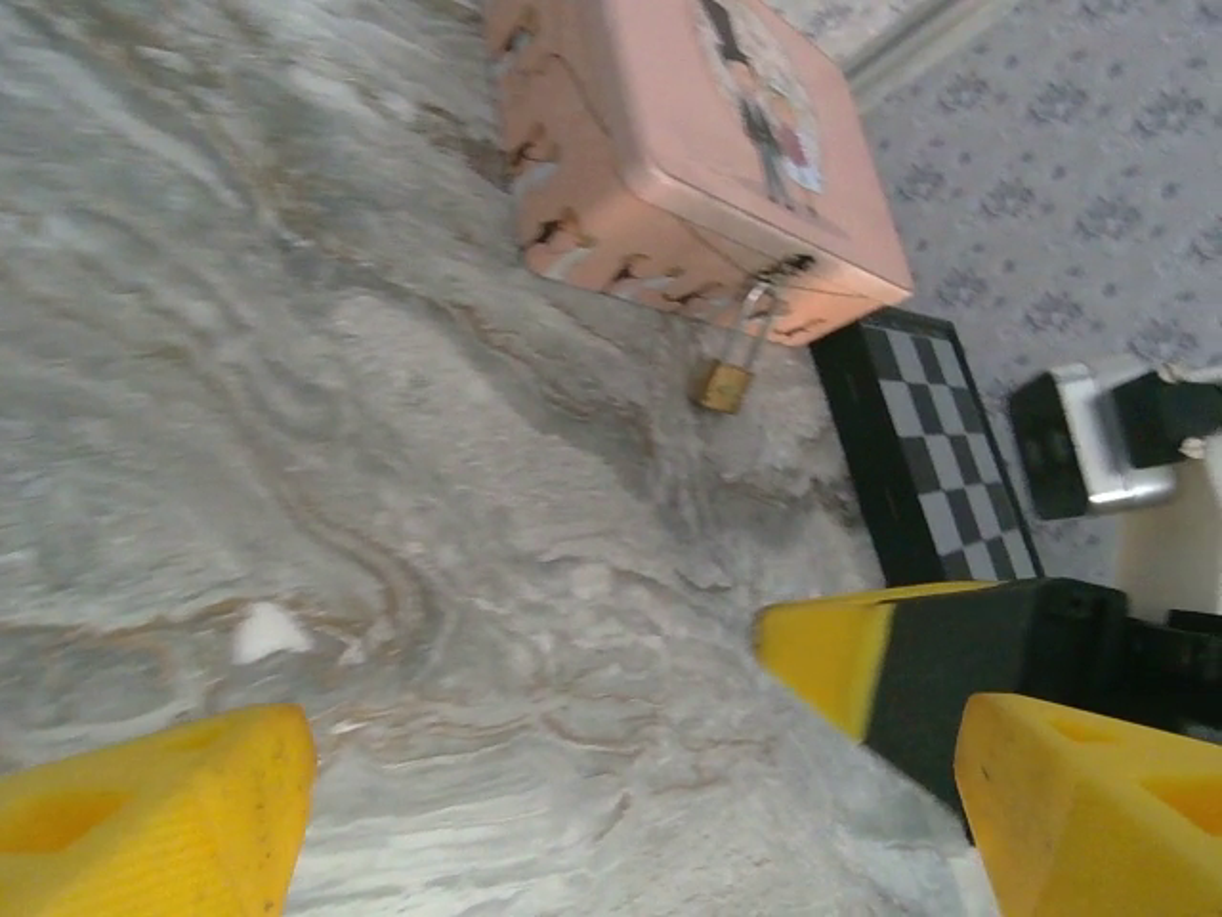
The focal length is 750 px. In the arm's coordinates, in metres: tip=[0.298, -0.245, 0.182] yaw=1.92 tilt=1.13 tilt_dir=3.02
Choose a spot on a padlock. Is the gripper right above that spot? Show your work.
Padlock: pixel (722, 375)
Where the gripper would land: (205, 802)
Gap right in the picture ≈ 0.200 m
Gap up in the picture ≈ 0.219 m
Picture right, in the arm's axes = (cos(yaw), sin(yaw)) = (cos(1.92), sin(1.92)) = (-0.342, 0.940)
Picture up, in the arm's axes = (-sin(yaw), cos(yaw)) = (-0.940, -0.342)
Move = gap right · picture right + gap up · picture up = 0.200 · (-0.342, 0.940) + 0.219 · (-0.940, -0.342) = (-0.274, 0.113) m
New position = tip + move = (0.298, -0.245) + (-0.274, 0.113) = (0.024, -0.132) m
Length of the move = √((-0.274)² + 0.113²) = 0.296 m
Lined up (within 0.02 m)? 0.296 ≥ 0.02, so no
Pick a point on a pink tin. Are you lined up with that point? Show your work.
Pink tin: pixel (650, 115)
Where the gripper would land: (205, 802)
Gap right in the picture ≈ 0.079 m
Gap up in the picture ≈ 0.258 m
Picture right, in the arm's axes = (cos(yaw), sin(yaw)) = (cos(1.92), sin(1.92)) = (-0.342, 0.940)
Picture up, in the arm's axes = (-sin(yaw), cos(yaw)) = (-0.940, -0.342)
Move = gap right · picture right + gap up · picture up = 0.079 · (-0.342, 0.940) + 0.258 · (-0.940, -0.342) = (-0.270, -0.014) m
New position = tip + move = (0.298, -0.245) + (-0.270, -0.014) = (0.028, -0.259) m
Length of the move = √((-0.270)² + (-0.014)²) = 0.270 m
Lined up (within 0.02 m)? 0.270 ≥ 0.02, so no
